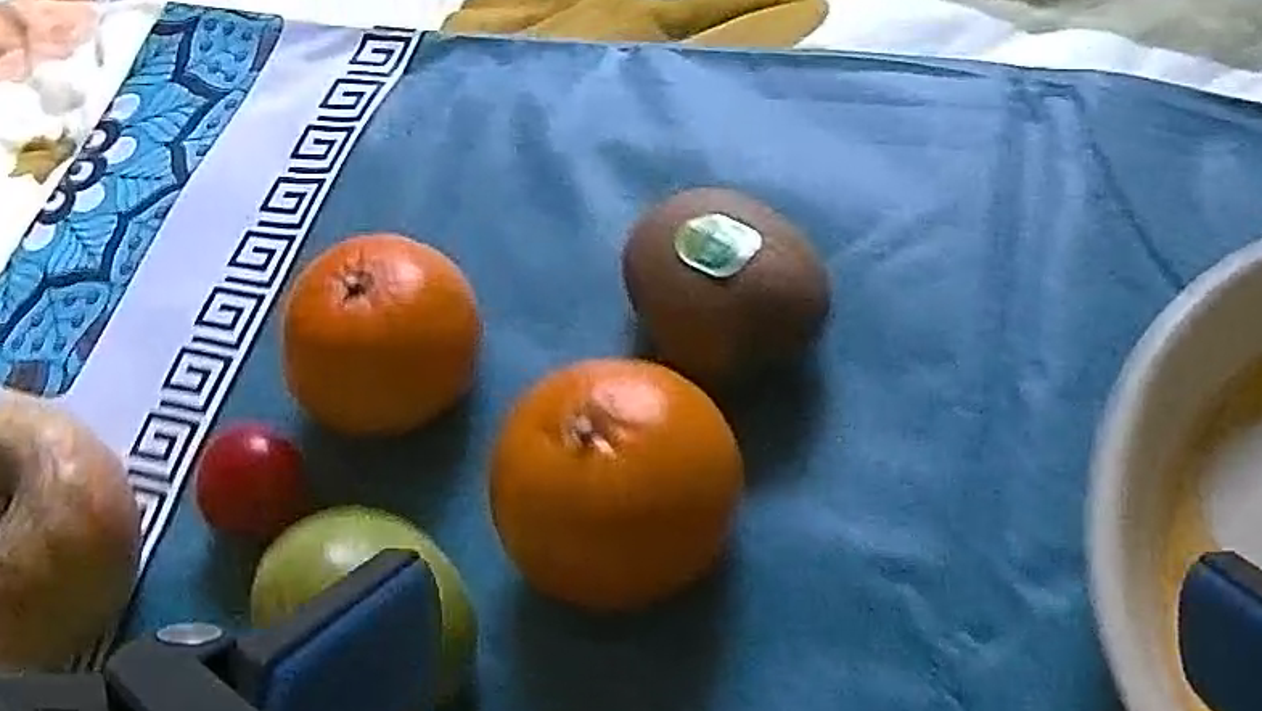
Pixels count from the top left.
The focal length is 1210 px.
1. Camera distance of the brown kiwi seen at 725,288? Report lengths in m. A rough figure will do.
~0.31 meters
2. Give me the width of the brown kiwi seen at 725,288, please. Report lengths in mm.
~50 millimeters
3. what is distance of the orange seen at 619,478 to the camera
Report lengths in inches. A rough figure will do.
~11 inches
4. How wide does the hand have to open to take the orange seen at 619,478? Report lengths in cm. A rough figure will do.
~6 centimeters
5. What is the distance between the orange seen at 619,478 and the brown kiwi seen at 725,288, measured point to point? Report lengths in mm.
~64 millimeters
